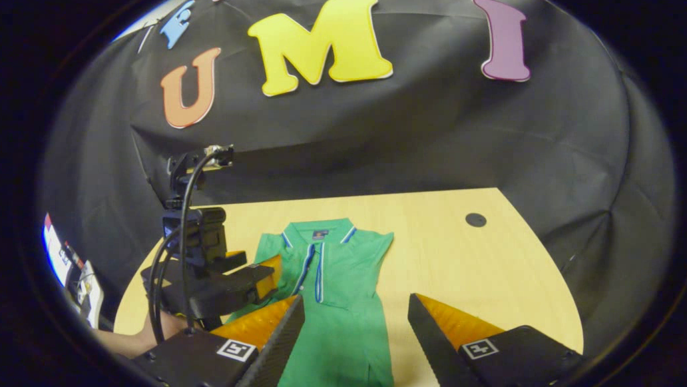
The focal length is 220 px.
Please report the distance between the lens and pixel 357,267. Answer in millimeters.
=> 367
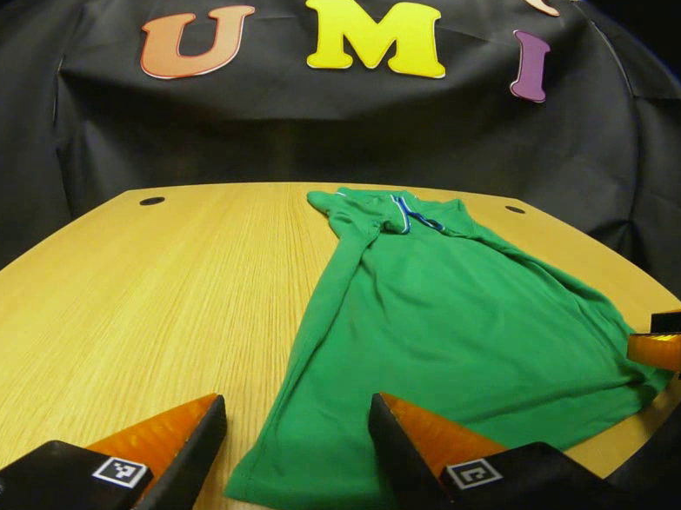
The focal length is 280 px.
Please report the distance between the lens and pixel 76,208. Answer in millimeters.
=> 517
